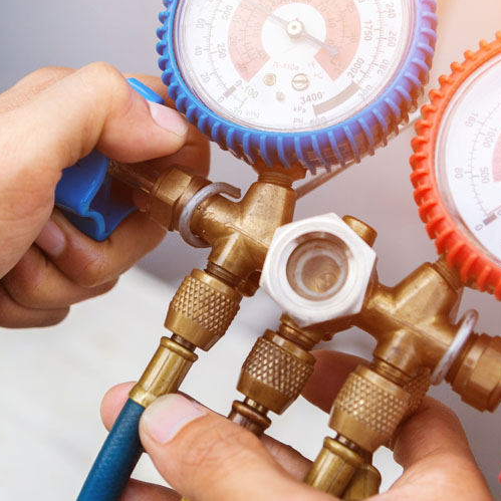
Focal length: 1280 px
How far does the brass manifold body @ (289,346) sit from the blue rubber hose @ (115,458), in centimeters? approximately 5.2 cm
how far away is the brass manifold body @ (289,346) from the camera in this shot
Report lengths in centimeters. approximately 31.6 cm
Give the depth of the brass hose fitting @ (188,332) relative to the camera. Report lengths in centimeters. approximately 32.0 cm
